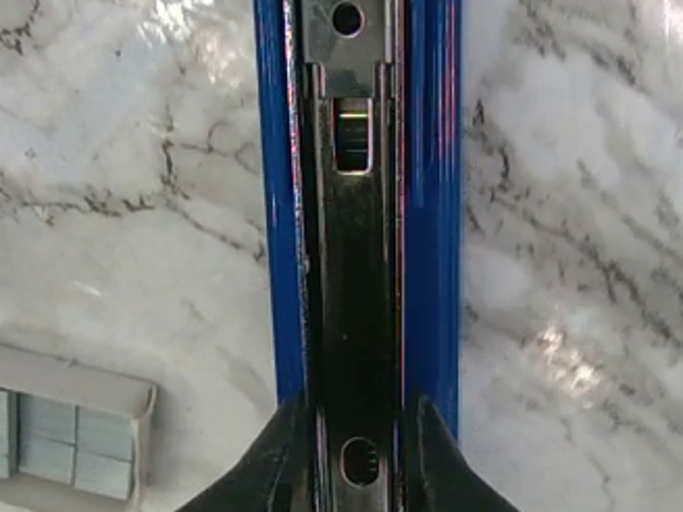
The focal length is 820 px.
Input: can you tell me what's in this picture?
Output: a blue stapler-like tool with a long metal strip lies on a marble-patterned surface, with the dark gripper tips in front of it and an open box of grey strips at the lower left.
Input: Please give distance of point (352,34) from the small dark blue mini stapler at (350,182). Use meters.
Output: 0.021
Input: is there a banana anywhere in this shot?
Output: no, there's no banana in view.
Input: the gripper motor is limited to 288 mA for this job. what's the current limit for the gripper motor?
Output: 288 mA
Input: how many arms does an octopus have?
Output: an octopus has eight arms.
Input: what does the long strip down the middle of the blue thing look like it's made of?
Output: it looks like shiny metal.
